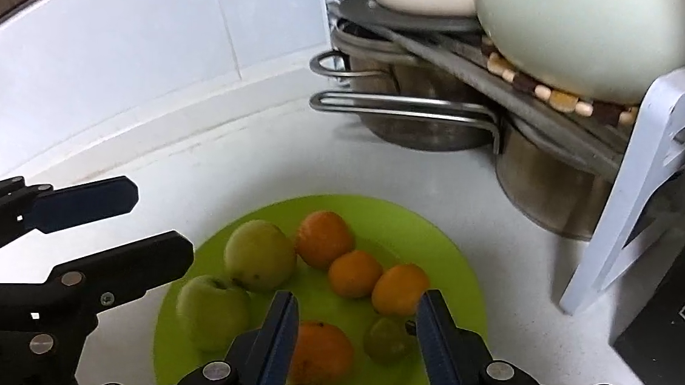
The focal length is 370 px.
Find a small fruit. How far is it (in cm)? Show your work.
Pixel: (323, 237)
Edges: (299, 256), (344, 221)
Span in the image = √((344 − 299)² + (256 − 221)²) = 57 px
Actual span ≈ 3.9 cm
Distance = focal length × actual span / span in the image = 370 × 3.9 / 57 = 25.3 cm
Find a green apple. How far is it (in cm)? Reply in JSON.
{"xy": [212, 306], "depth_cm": 20.3}
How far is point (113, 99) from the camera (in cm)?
38.7
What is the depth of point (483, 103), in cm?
30.1
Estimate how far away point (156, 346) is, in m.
0.212
